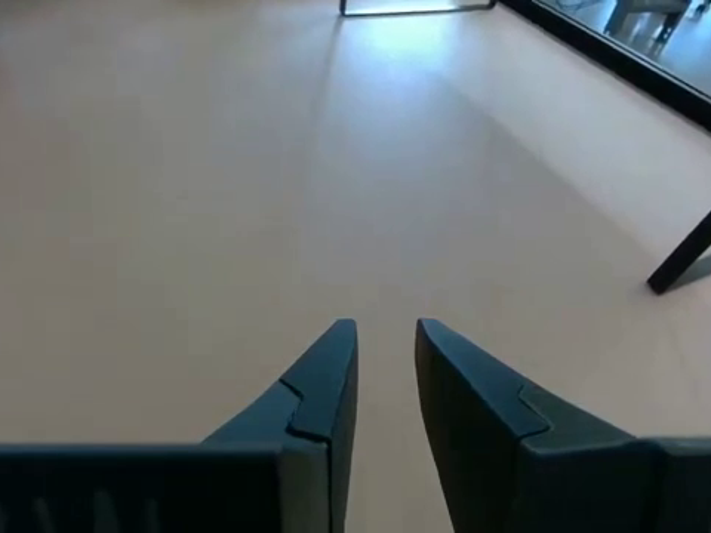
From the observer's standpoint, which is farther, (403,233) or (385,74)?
(385,74)

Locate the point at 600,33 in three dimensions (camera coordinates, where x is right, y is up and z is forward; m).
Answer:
(0.255, 0.243, 0.501)

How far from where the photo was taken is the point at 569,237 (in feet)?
0.963

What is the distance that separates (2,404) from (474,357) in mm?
187

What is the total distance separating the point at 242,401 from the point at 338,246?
0.102 meters

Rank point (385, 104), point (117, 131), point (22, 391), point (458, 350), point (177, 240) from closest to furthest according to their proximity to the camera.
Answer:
1. point (458, 350)
2. point (22, 391)
3. point (177, 240)
4. point (117, 131)
5. point (385, 104)

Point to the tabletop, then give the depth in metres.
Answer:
[252, 165], 0.303 metres

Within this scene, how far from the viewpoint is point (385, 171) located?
317 millimetres

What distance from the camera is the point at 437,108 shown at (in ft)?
1.258

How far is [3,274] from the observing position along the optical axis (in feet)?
0.731

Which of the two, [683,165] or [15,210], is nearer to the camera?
[15,210]

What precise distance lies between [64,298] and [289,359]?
0.352 ft

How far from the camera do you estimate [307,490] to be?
40 mm

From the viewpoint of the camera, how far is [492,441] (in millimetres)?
67

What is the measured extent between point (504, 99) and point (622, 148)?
10.2 centimetres

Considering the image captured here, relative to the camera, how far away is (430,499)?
0.583 ft

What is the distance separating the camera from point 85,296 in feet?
0.722

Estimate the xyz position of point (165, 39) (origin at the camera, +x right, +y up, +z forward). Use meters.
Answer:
(-0.164, 0.196, 0.412)
